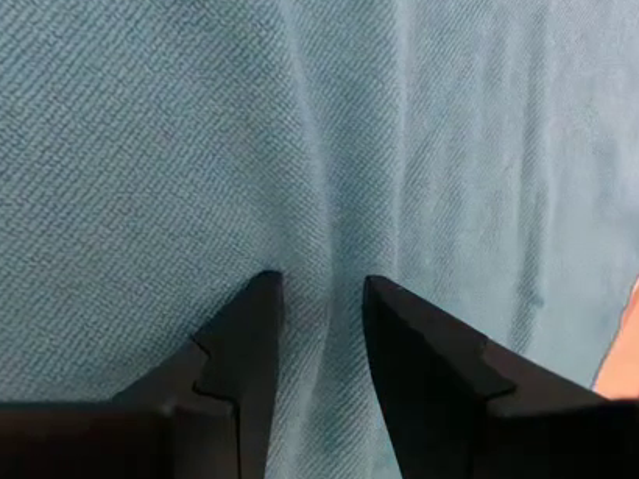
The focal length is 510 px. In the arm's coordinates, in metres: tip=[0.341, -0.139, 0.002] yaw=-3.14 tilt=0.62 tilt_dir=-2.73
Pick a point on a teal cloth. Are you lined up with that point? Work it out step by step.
Teal cloth: pixel (116, 117)
Going straight down, the gripper lands at: (317, 301)
Error right in the image ≈ -0.042 m
Error up in the image ≈ 0.038 m
Image right, in the arm's axes = (cos(yaw), sin(yaw)) = (cos(-3.14), sin(-3.14)) = (-1.000, -0.002)
Image up, in the arm's axes = (-sin(yaw), cos(yaw)) = (0.002, -1.000)
Move = error right × image right + error up × image up = -0.042 × (-1.000, -0.002) + 0.038 × (0.002, -1.000) = (0.042, -0.038) m
New position = tip + move = (0.341, -0.139) + (0.042, -0.038) = (0.383, -0.177) m
Length of the move = √(0.042² + (-0.038)²) = 0.057 m
Lined up (within 0.02 m)? 0.057 ≥ 0.02, so no
